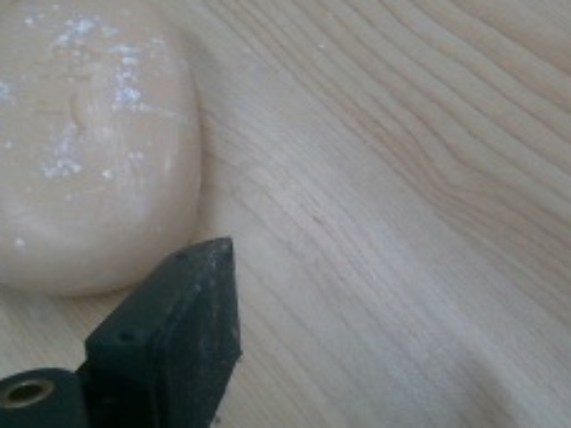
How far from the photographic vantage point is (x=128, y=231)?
13.1cm

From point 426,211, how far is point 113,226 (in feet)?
0.265

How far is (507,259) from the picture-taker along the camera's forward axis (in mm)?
142

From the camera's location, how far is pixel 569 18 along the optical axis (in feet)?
0.603

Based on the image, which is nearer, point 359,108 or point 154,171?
point 154,171

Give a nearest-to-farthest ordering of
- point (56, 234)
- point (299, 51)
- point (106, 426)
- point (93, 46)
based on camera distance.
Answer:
point (106, 426), point (56, 234), point (93, 46), point (299, 51)

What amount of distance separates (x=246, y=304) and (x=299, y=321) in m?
0.014

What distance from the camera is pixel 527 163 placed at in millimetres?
156

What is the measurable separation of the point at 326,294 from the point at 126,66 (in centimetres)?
7.7

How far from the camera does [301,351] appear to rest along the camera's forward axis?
0.135 metres

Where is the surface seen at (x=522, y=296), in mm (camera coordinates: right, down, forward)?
(63, 22, 137)

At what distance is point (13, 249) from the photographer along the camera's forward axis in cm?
13.1

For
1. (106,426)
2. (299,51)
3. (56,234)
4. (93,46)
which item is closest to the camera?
(106,426)

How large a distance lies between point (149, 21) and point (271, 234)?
66mm

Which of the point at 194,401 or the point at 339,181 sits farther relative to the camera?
the point at 339,181

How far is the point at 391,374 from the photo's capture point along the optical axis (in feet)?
0.428

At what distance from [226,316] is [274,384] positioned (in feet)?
0.140

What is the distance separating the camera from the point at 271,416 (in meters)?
0.128

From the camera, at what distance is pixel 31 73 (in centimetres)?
14.7

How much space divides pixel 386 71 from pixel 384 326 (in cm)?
8.6

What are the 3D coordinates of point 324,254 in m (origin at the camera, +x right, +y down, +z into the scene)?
(0.011, 0.011, 0.147)

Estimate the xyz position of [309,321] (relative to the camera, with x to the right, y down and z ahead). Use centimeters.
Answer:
(0.6, 2.8, 13.9)

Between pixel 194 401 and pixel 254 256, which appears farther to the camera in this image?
pixel 254 256
